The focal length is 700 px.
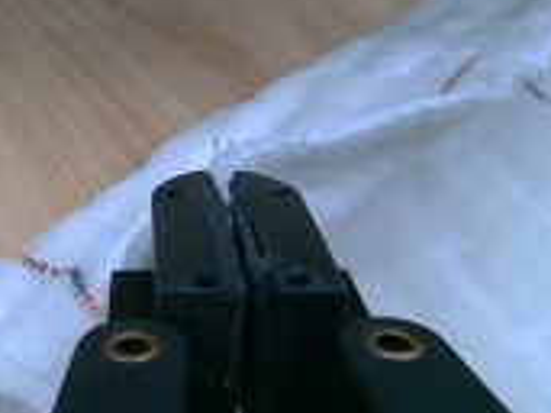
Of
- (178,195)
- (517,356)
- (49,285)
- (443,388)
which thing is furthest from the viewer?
(517,356)

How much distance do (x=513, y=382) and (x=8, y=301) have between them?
0.144 metres

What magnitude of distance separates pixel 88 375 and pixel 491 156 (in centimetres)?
22.6

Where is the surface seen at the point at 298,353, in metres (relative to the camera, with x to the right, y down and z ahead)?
(0.002, 0.016, 0.079)

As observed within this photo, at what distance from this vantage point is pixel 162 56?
252 millimetres

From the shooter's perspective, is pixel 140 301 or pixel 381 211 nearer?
pixel 140 301

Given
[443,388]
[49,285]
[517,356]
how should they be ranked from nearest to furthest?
[443,388] → [49,285] → [517,356]

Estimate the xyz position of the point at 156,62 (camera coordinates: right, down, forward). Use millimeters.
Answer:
(-43, -52, 249)

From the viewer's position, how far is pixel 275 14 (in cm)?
28.6

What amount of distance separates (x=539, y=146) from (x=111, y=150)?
16.1cm

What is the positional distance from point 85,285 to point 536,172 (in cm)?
17.3

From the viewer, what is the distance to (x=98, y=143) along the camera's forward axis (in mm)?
220

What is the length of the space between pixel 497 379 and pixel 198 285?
0.157 m

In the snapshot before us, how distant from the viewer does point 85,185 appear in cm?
20.9

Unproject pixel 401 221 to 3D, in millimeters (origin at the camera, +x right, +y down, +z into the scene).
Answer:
(40, 4, 238)

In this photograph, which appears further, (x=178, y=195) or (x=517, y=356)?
(x=517, y=356)

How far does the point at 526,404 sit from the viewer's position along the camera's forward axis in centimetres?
21.2

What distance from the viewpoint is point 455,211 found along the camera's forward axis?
24.7 centimetres

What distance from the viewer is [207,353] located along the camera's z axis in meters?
0.078

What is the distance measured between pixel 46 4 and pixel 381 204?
14.1 cm

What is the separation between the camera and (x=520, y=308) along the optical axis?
9.15 inches

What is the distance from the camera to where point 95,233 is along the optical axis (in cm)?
19.0

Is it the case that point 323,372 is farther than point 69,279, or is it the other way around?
point 69,279
